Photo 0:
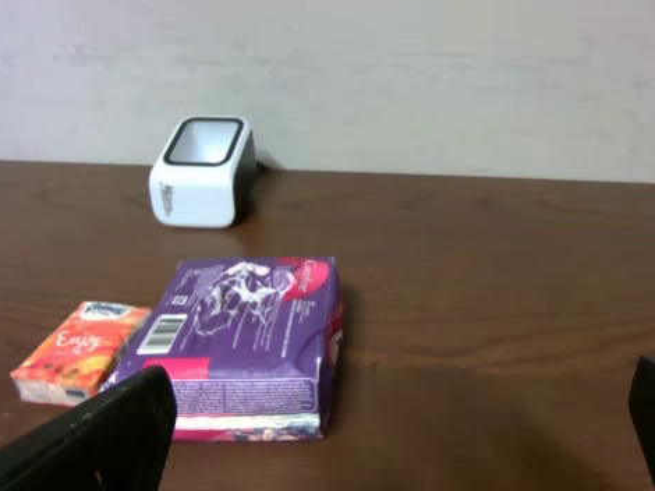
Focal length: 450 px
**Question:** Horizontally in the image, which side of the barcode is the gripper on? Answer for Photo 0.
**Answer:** right

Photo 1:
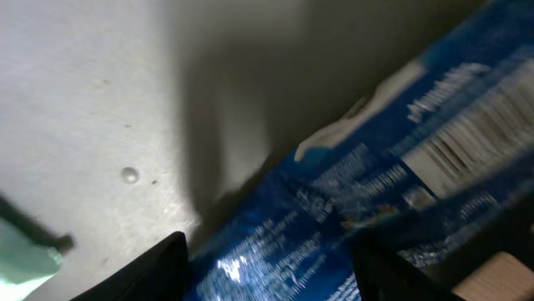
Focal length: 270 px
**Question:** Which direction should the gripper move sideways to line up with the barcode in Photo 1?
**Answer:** right

